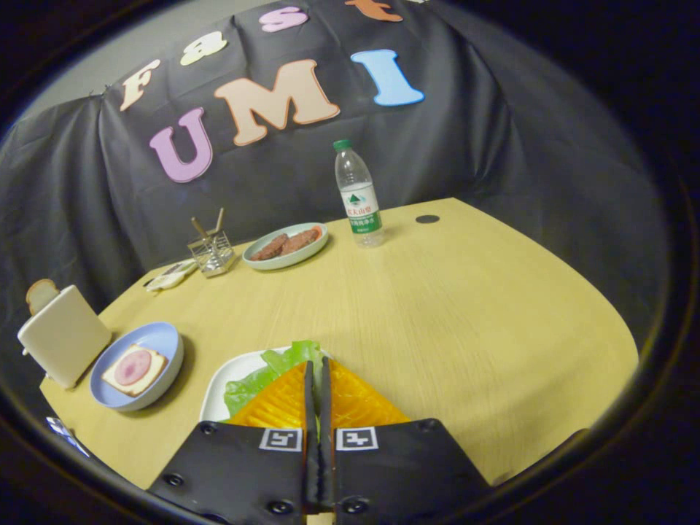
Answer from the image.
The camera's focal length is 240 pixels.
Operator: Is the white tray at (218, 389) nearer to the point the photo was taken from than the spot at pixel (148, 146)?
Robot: yes
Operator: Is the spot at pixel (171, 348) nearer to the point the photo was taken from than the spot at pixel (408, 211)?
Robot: yes
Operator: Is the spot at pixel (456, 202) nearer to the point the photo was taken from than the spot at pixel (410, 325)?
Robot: no
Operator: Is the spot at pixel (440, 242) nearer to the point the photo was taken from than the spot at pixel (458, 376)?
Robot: no
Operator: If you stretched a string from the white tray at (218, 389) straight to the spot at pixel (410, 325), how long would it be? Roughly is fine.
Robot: 23 cm
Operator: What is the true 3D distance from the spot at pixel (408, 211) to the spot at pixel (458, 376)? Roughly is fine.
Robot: 54 cm
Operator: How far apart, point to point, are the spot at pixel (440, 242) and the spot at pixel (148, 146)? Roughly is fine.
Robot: 119 cm
